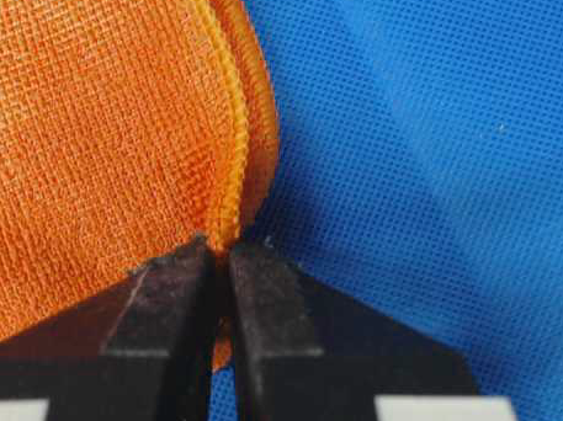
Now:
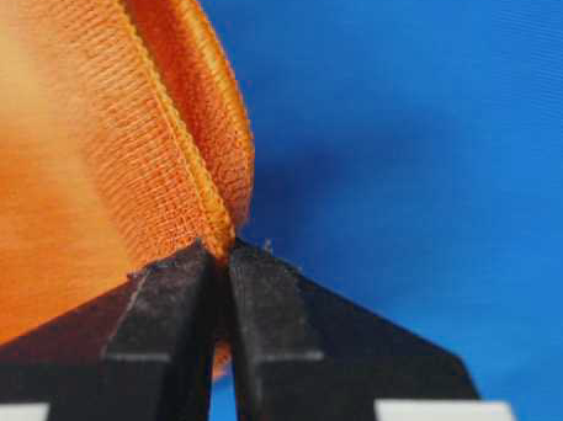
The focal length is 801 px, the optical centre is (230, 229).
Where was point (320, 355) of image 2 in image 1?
on the gripper
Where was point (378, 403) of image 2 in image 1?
on the gripper
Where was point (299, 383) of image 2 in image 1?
on the gripper
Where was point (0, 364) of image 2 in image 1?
on the gripper
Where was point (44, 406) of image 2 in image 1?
on the gripper
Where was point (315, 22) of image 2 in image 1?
out of view
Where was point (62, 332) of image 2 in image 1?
on the gripper
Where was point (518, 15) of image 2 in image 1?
out of view
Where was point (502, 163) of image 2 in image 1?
out of view
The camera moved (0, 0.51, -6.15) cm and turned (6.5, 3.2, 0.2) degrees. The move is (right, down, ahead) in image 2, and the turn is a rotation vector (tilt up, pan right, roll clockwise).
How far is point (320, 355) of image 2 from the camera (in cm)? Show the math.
Same point in image 1: it moves with the camera, so can't triangulate
Depth ~ 8.8 cm
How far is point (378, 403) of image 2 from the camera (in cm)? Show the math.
Same point in image 1: it moves with the camera, so can't triangulate
Depth ~ 7.8 cm
